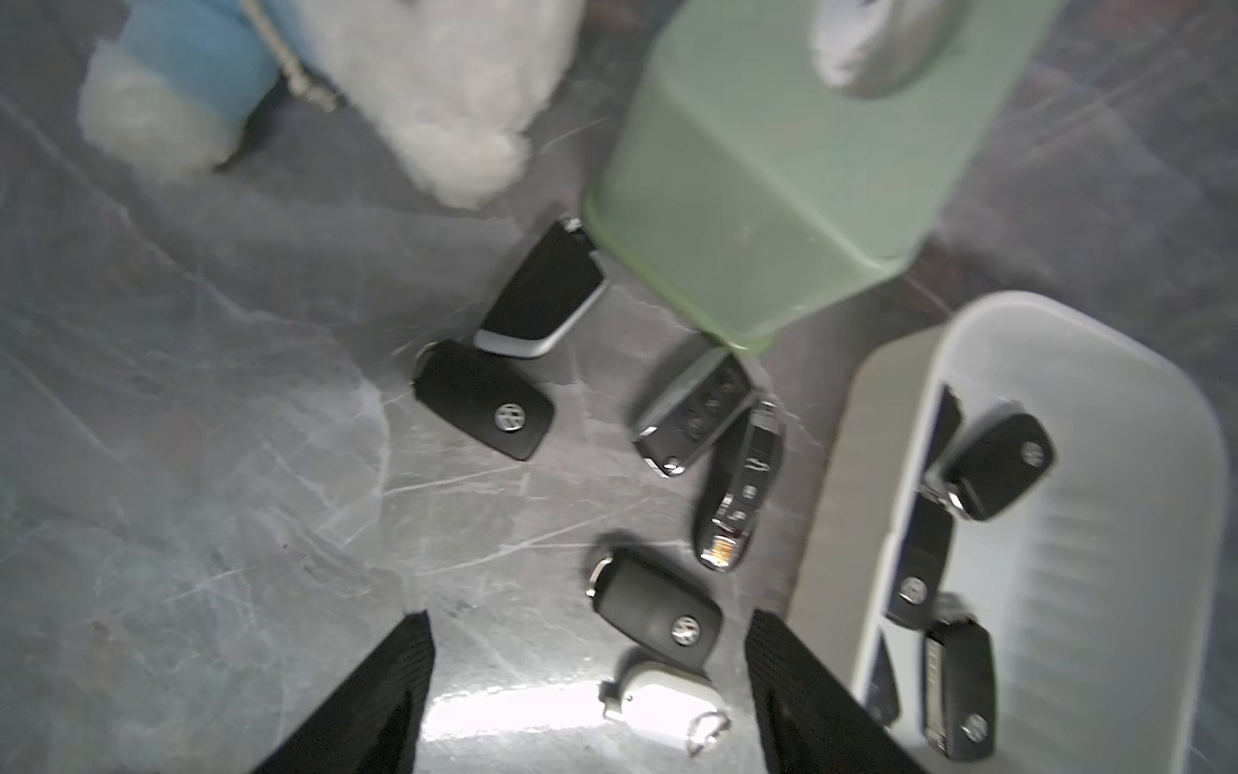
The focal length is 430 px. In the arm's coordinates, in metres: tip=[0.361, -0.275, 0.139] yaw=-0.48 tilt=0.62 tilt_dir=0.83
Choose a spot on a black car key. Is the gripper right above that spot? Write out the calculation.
Black car key: pixel (471, 388)
Spot straight below the gripper: (555, 530)
Offset right in the image ~ -0.041 m
Offset up in the image ~ 0.063 m
Image right, in the arm's axes = (cos(yaw), sin(yaw)) = (cos(-0.48), sin(-0.48)) = (0.887, -0.462)
Image up, in the arm's axes = (-sin(yaw), cos(yaw)) = (0.462, 0.887)
Move = offset right * image right + offset up * image up = -0.041 * (0.887, -0.462) + 0.063 * (0.462, 0.887) = (-0.007, 0.075) m
Goal = tip + move = (0.361, -0.275) + (-0.007, 0.075) = (0.354, -0.200) m
Distance to move = sqrt((-0.007)**2 + 0.075**2) = 0.075 m
Lined up (within 0.02 m)? 0.075 >= 0.02, so no
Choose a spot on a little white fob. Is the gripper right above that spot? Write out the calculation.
Little white fob: pixel (668, 702)
Spot straight below the gripper: (555, 530)
Offset right in the image ~ 0.054 m
Offset up in the image ~ -0.075 m
Image right, in the arm's axes = (cos(yaw), sin(yaw)) = (cos(-0.48), sin(-0.48)) = (0.887, -0.462)
Image up, in the arm's axes = (-sin(yaw), cos(yaw)) = (0.462, 0.887)
Move = offset right * image right + offset up * image up = 0.054 * (0.887, -0.462) + (-0.075) * (0.462, 0.887) = (0.013, -0.091) m
Goal = tip + move = (0.361, -0.275) + (0.013, -0.091) = (0.374, -0.366) m
Distance to move = sqrt(0.013**2 + (-0.091)**2) = 0.092 m
Lined up (within 0.02 m)? 0.092 >= 0.02, so no
